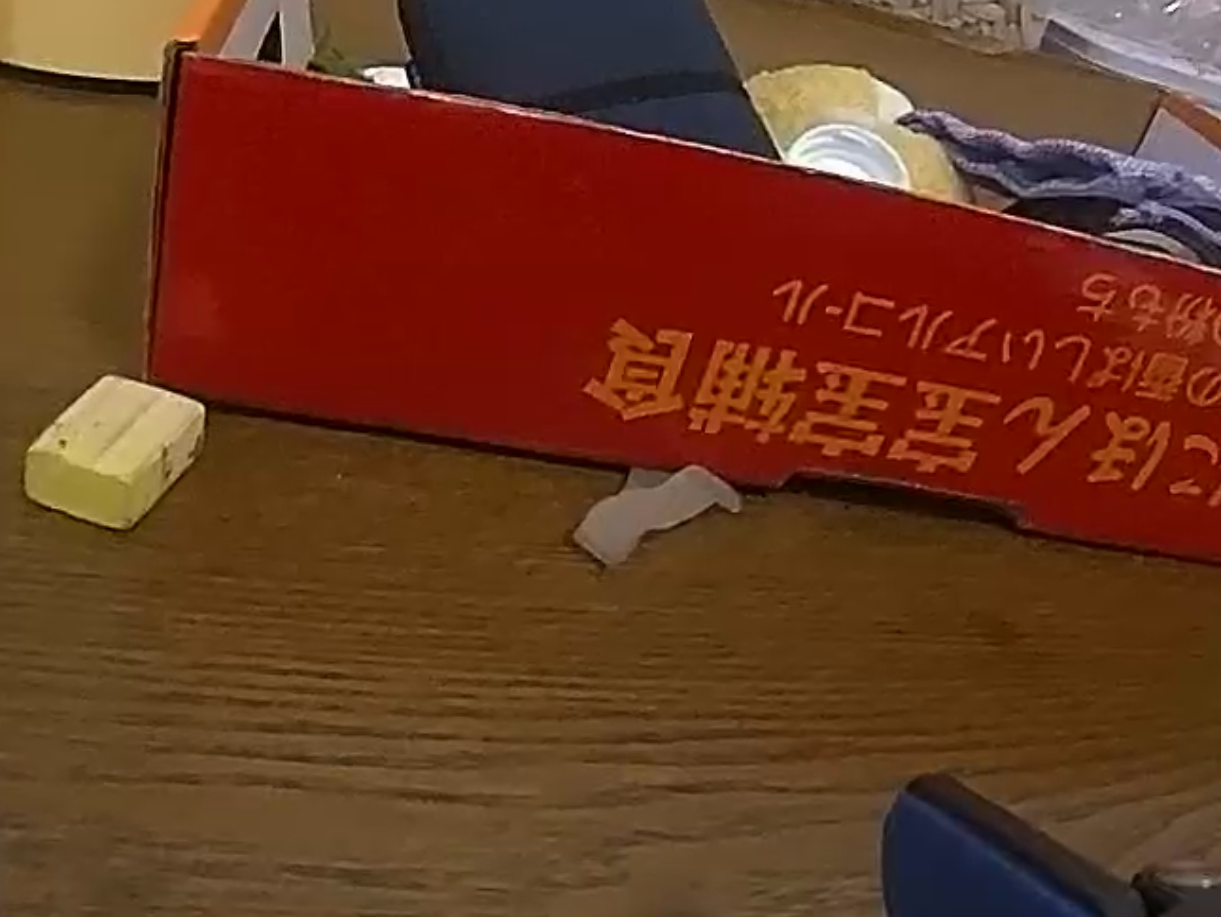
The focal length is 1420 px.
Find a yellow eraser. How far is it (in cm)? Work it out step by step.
Position in the image: (120, 449)
Endpoints: (46, 428), (182, 476)
Apparent span = √((182 − 46)² + (476 − 428)²) = 144 px
Actual span ≈ 2.6 cm
Depth = focal length × actual span ÷ apparent span = 1420 × 2.6 ÷ 144 = 25.6 cm
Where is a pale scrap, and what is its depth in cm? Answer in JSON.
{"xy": [651, 507], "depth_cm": 27.1}
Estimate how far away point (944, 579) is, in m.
0.28
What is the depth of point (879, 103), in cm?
38.0
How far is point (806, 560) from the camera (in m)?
0.28
